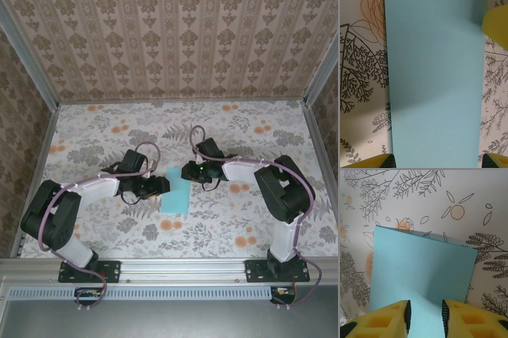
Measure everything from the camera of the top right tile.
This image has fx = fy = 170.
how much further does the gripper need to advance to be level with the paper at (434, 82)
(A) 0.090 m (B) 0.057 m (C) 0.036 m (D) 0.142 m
B
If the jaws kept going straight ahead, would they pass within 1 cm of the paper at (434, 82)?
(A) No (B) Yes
A
